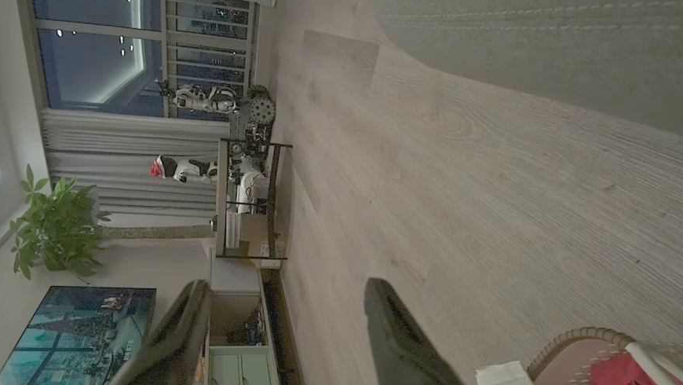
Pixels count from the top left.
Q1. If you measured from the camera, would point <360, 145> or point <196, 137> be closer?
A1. point <360, 145>

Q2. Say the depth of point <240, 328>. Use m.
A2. 2.35

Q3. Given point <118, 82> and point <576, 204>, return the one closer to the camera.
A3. point <576, 204>

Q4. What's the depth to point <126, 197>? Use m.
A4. 3.53

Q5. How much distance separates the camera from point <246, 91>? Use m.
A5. 3.53

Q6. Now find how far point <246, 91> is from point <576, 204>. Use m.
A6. 3.30

